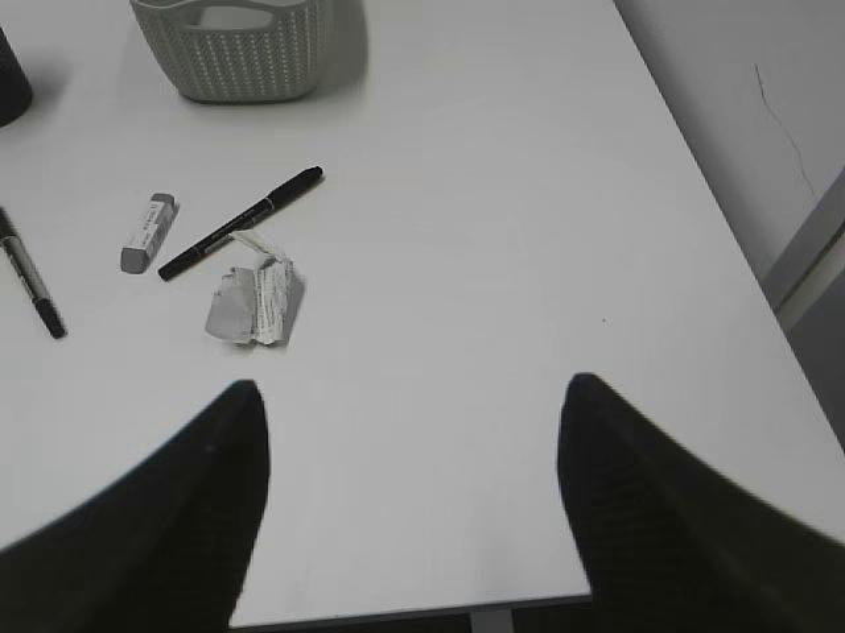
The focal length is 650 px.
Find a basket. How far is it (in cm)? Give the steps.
Location: (227, 52)
Endpoints: (152, 51), (328, 51)
Size in the image = 328 - 152 = 176 px
True size: about 13.1 cm
Distance from the camera = focal length * true size / size in the image = 650 * 13.1 / 176 = 48.4 cm
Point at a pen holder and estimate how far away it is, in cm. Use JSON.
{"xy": [16, 91], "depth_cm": 51.0}
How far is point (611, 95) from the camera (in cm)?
55.1
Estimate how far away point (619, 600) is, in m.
0.10
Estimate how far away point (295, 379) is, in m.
0.38
